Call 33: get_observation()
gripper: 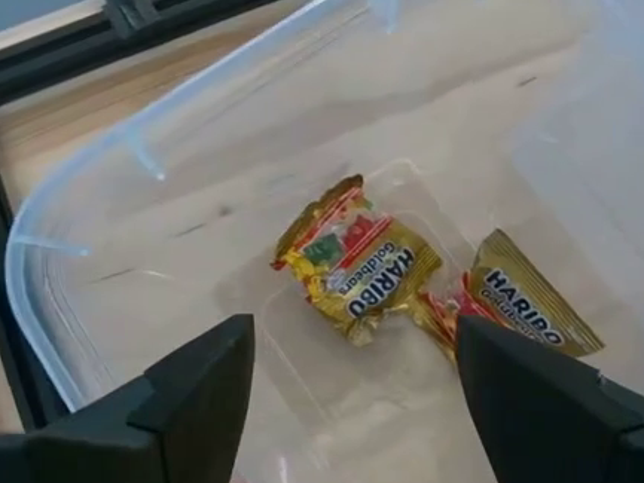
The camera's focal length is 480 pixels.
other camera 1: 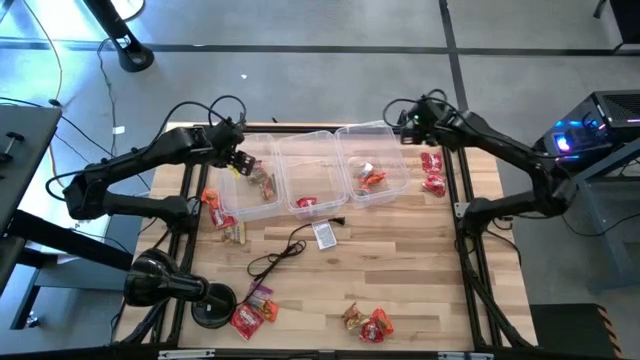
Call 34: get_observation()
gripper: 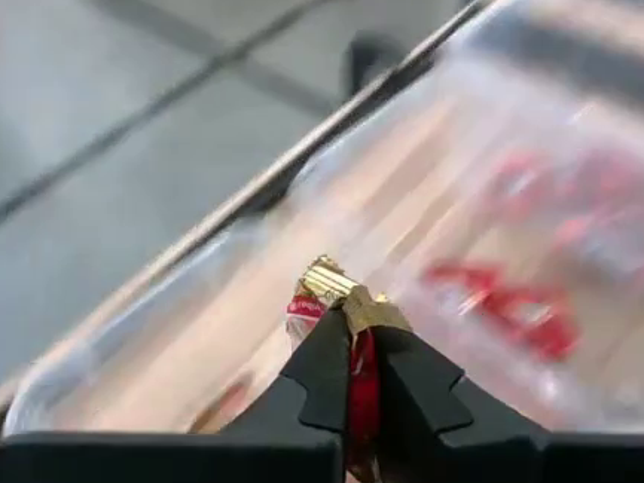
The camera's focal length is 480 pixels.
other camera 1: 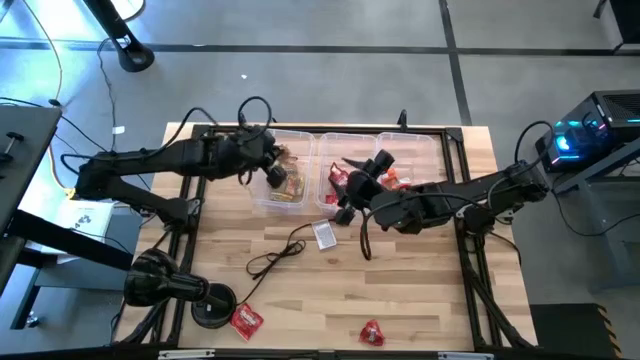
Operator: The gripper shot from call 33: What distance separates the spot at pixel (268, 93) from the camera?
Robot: roughly 0.292 meters
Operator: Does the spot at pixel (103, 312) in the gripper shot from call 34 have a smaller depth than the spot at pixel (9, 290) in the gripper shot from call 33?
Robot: no
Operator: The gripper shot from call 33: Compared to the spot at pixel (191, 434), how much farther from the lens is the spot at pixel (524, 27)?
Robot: roughly 0.237 meters
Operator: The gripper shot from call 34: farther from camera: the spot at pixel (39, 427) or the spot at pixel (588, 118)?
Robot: the spot at pixel (588, 118)
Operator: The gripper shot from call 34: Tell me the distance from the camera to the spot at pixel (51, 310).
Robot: roughly 1.429 meters
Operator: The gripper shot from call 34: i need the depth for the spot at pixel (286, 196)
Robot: roughly 0.510 meters
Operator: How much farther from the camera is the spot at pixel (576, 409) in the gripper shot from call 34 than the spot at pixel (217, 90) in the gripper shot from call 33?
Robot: 0.073 meters
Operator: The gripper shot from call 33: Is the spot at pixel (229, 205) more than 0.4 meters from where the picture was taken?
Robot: no
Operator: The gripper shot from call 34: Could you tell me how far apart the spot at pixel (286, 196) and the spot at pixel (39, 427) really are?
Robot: roughly 0.302 meters
